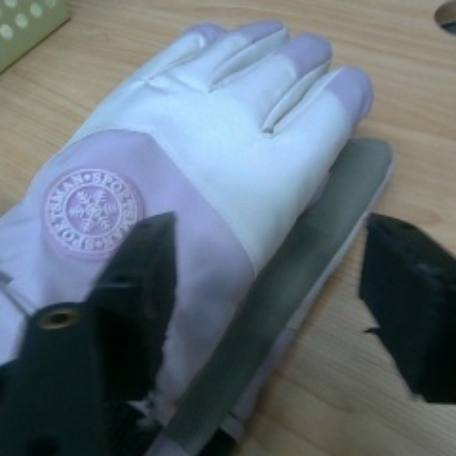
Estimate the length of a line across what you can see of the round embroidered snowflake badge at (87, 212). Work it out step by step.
Real size ≈ 2.7 cm
Edge pixels: (61, 243), (118, 177)
Size in the image = √((118 − 61)² + (243 − 177)²) = 87 px
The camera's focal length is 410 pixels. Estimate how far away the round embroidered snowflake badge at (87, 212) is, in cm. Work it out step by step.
Depth = focal length × real size ÷ size in the image = 410 × 2.7 ÷ 87 = 12.7 cm
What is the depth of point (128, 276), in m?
0.071
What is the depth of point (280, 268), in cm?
15.7
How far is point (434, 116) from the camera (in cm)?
22.2
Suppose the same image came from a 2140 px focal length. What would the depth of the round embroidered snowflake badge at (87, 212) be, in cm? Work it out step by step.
Depth = focal length × real size ÷ size in the image = 2140 × 2.7 ÷ 87 = 66.4 cm
